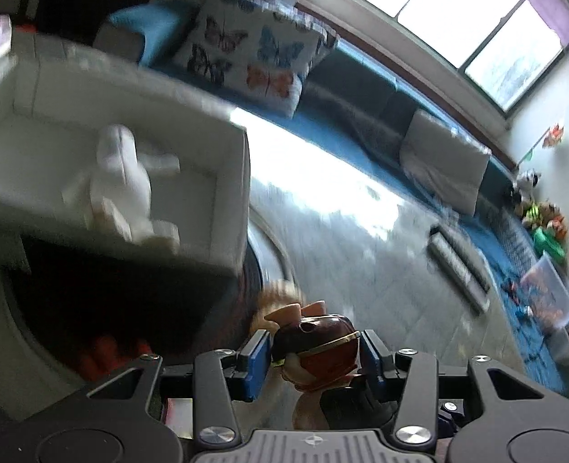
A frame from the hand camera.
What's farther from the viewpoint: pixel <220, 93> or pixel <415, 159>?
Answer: Pixel <415, 159>.
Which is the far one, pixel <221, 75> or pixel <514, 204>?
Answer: Pixel <514, 204>.
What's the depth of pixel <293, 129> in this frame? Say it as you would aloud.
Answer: One hundred thirty-eight centimetres.
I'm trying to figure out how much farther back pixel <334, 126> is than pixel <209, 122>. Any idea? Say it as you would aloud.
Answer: One hundred thirty-two centimetres.
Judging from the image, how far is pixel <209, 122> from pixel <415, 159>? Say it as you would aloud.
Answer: One hundred seventy centimetres.
